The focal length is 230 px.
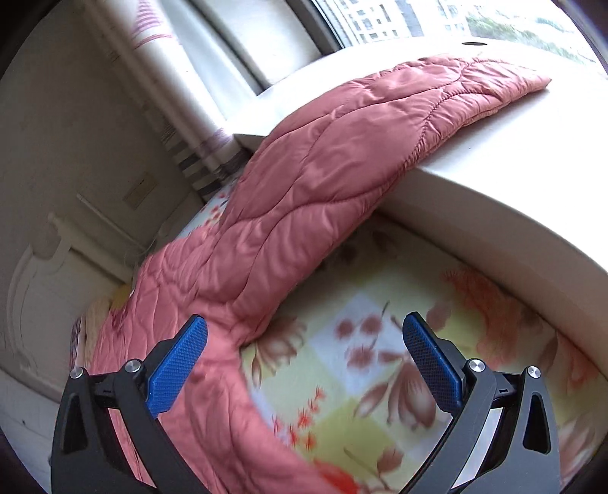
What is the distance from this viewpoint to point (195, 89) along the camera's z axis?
1.029 feet

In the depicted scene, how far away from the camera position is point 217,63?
14.26 inches

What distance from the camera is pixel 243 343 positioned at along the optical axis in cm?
17.3

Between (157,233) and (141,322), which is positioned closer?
(141,322)

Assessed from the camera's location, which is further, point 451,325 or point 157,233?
point 157,233

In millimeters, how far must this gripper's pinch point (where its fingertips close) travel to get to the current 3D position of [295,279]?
27

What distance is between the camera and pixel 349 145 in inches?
4.98

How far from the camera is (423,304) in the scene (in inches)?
4.95

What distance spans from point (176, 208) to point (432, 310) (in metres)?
1.01

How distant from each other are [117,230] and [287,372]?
1.17 metres

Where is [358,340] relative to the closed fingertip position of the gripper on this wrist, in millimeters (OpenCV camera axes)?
(31, 19, 6)

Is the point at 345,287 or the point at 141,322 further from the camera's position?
the point at 141,322

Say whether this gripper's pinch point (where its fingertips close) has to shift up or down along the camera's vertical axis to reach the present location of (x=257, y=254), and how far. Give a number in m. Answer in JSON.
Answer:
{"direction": "up", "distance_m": 0.034}

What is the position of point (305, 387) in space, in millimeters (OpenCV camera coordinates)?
(0, 88, 133)

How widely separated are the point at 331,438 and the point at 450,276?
12.2 cm

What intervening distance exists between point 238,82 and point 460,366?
60.4 centimetres

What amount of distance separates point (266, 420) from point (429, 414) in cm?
10.4

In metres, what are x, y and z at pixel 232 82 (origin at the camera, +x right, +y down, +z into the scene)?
(-0.168, -0.386, 0.416)

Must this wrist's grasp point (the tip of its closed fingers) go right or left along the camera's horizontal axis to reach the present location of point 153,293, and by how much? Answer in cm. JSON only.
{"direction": "left", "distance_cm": 20.0}

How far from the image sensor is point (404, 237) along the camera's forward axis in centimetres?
15.6

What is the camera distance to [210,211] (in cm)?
33.7

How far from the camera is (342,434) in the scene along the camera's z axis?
104mm

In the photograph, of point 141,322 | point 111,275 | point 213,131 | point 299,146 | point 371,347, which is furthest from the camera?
point 111,275

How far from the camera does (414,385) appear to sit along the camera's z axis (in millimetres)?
103

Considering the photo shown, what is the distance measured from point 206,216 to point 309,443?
1.067 feet

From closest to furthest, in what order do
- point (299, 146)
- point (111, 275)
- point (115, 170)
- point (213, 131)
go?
point (299, 146) → point (213, 131) → point (115, 170) → point (111, 275)

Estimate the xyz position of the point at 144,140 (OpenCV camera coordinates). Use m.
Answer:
(-0.723, -0.498, 0.779)
